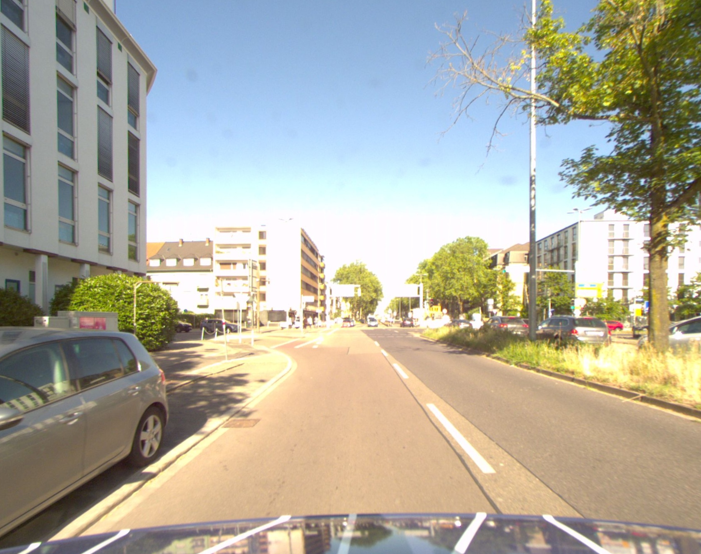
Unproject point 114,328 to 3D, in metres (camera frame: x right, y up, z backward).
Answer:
(-7.19, -1.61, -11.54)

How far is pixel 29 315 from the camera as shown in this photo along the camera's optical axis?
9.57 metres

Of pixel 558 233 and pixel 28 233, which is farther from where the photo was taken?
pixel 558 233

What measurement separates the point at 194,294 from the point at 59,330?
62424 millimetres

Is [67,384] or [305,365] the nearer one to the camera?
[67,384]

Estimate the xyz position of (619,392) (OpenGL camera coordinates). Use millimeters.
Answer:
(5201, -2246, -7086)

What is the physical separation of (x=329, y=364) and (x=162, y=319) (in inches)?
304

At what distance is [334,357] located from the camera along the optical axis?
1644 cm

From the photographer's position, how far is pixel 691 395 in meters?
5.99

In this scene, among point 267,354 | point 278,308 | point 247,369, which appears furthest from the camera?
point 278,308

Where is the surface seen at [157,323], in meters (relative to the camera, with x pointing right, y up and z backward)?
(-8.10, -2.02, -15.92)

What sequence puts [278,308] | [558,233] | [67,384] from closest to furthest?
[67,384], [278,308], [558,233]

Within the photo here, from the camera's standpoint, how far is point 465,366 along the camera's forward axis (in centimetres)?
1216

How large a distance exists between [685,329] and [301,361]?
12.1 meters

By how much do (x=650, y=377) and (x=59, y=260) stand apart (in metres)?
20.9

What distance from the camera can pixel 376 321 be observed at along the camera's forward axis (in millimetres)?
69884

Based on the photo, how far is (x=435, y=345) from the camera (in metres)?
20.8

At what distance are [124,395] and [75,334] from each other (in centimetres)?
770

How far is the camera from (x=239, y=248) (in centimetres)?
6876

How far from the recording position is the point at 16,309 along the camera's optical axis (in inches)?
368

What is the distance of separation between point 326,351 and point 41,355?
54.3 ft

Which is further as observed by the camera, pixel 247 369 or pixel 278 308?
pixel 278 308

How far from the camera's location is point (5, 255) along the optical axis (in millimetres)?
14713
